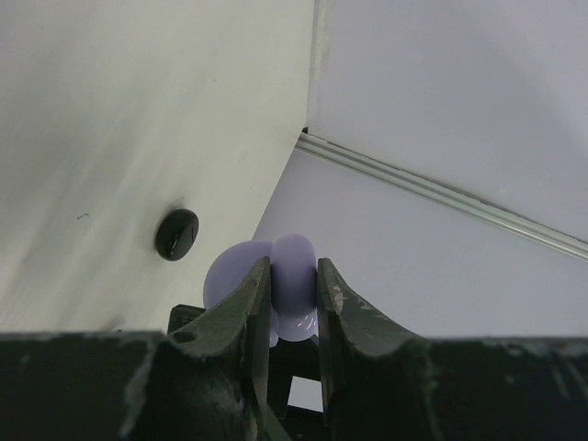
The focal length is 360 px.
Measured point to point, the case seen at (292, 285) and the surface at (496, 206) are seven hundred eighty-six millimetres apart.
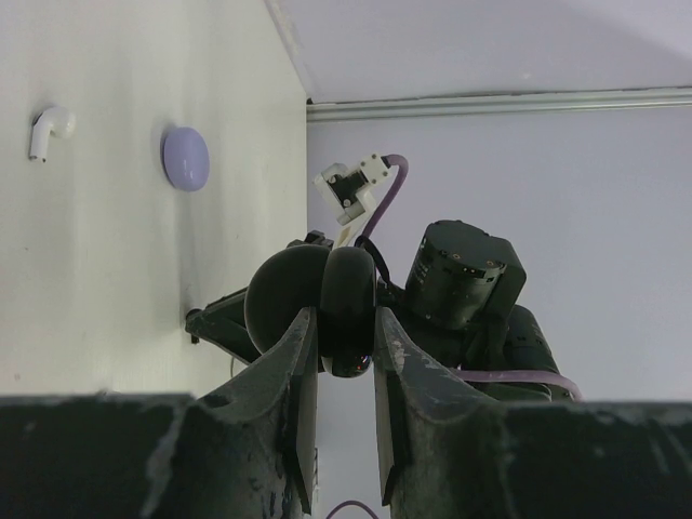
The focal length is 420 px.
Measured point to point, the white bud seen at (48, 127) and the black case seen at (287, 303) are one hundred fifty-one millimetres apart.
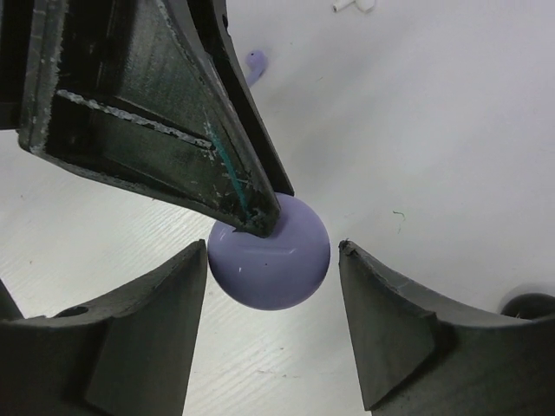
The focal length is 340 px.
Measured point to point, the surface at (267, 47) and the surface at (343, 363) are two hundred fifty-six millimetres apart.
